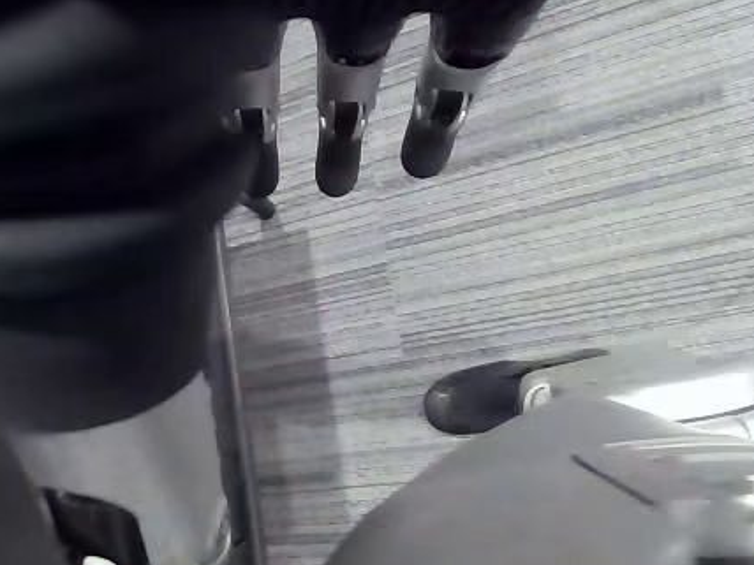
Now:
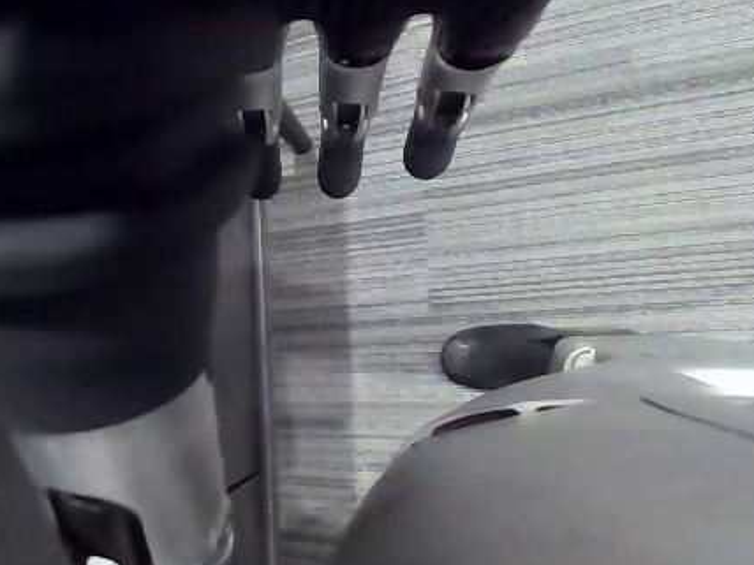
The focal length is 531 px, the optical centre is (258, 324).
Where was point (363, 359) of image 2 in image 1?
[346, 410]
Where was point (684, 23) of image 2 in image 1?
[602, 69]
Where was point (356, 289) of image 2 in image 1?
[332, 341]
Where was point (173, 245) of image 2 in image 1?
on the gripper
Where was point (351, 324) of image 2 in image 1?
[330, 376]
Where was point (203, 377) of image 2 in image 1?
on the gripper
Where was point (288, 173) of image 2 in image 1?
[255, 236]
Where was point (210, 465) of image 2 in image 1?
on the gripper
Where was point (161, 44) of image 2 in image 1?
on the gripper
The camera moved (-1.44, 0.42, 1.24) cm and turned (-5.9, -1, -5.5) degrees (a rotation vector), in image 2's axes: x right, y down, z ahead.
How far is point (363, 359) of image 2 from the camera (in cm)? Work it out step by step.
In image 1: (346, 410)
Lens distortion: small
Corrected for the turn = (346, 410) rotated by (5.9, 1, 5.5) degrees = (348, 363)
Shift in x = 348 - 363 = -15 px
Pixels from centre = 348 - 258 = 90 px
Depth = (focal length × move right - pixels from centre × move ahead) / shift = (531 × (-1.44) - 90 × 1.24) / (-15) = (-764.64 - 111.6) / (-15) = -876.24 / (-15) = 58.4 cm
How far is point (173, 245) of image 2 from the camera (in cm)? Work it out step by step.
In image 1: it moves with the camera, so can't triangulate
Estimated depth ≈ 5.6 cm
